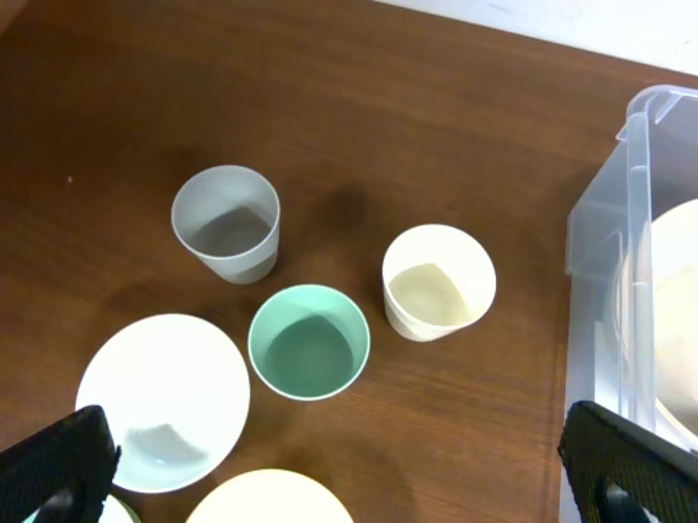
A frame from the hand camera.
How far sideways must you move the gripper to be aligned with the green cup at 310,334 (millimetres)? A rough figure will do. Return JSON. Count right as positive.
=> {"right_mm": -26}
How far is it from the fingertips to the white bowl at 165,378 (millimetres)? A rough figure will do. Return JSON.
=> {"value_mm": 316}
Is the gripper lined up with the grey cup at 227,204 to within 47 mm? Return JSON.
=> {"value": false}
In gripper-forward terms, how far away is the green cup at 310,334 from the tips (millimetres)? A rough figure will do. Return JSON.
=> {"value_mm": 245}
